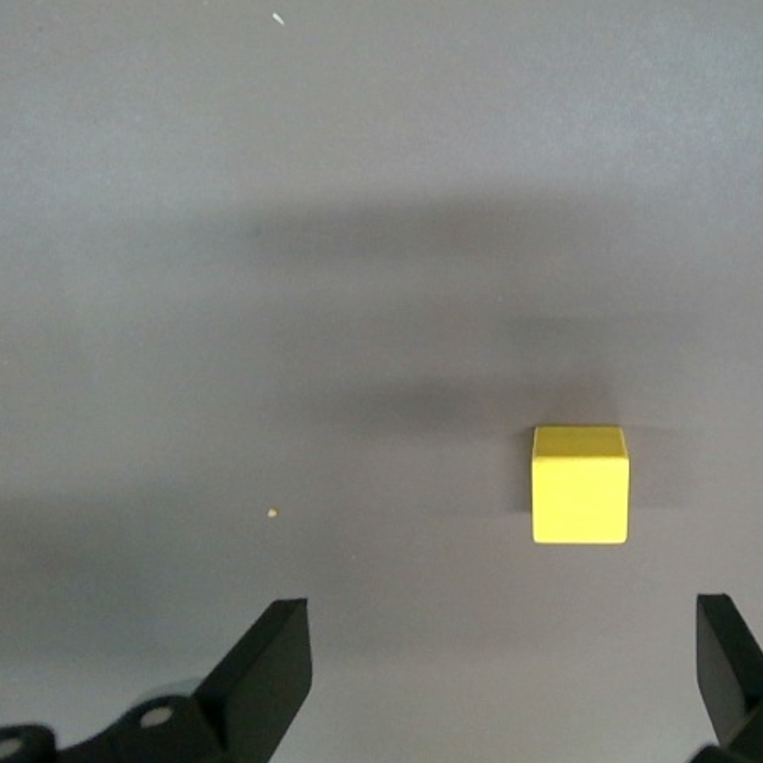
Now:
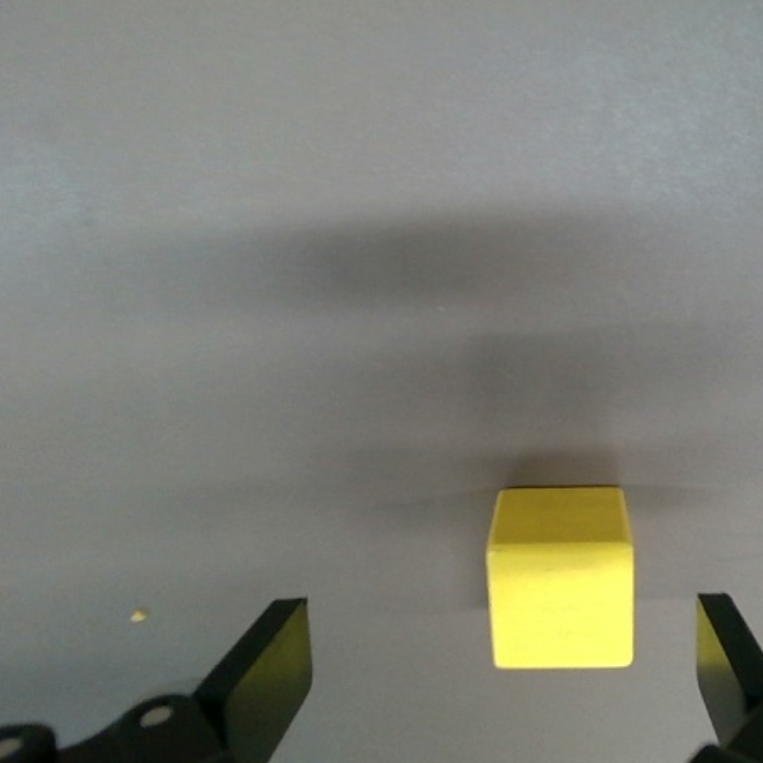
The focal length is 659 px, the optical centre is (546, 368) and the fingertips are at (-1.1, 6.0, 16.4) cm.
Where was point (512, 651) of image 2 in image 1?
[545, 531]
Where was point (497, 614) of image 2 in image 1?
[535, 504]
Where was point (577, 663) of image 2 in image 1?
[589, 539]
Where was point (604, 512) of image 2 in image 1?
[608, 439]
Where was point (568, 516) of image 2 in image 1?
[584, 441]
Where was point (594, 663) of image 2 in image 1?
[601, 540]
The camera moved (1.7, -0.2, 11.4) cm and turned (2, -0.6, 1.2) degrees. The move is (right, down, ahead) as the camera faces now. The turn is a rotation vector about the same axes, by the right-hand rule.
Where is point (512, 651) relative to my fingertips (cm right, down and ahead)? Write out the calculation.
Match in image 1: (545, 531)
Lens distortion: small
Without the rotation = (545, 531) rotated by (-2, 0.6, -1.2) degrees = (556, 556)
Disparity in y = 556 - 651 = -95 px
Pixels from centre = 556 - 368 = 188 px
Depth = (focal length * move down - pixels from centre * move ahead) / disparity = (659 * (-0.2) - 188 * 11.4) / (-95) = (-131.8 - 2143.2) / (-95) = -2275 / (-95) = 23.9 cm
Right of the camera = (x - centre x) * depth / focal length = (512 - 546) * 23.9 / 659 = -1.2 cm
Down from the camera = (y - centre y) * depth / focal length = (651 - 368) * 23.9 / 659 = 10.3 cm
Offset = (right, down, depth) - fingertips = (-1.2, 10.3, 23.9) - (-1.1, 6.0, 16.4) = (-0.1, 4.3, 7.5) cm
Between the fingers? no
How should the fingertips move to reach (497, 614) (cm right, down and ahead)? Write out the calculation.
Match in image 1: (535, 504)
Lens distortion: small
Without the rotation = (535, 504) rotated by (-2, 0.6, -1.2) degrees = (545, 528)
Disparity in y = 528 - 614 = -86 px
Pixels from centre = 528 - 368 = 160 px
Depth = (focal length * move down - pixels from centre * move ahead) / disparity = (659 * (-0.2) - 160 * 11.4) / (-86) = (-131.8 - 1824) / (-86) = -1955.8 / (-86) = 22.7 cm
Right of the camera = (x - centre x) * depth / focal length = (497 - 546) * 22.7 / 659 = -1.7 cm
Down from the camera = (y - centre y) * depth / focal length = (614 - 368) * 22.7 / 659 = 8.5 cm
Offset = (right, down, depth) - fingertips = (-1.7, 8.5, 22.7) - (-1.1, 6.0, 16.4) = (-0.6, 2.5, 6.3) cm
Between the fingers? no
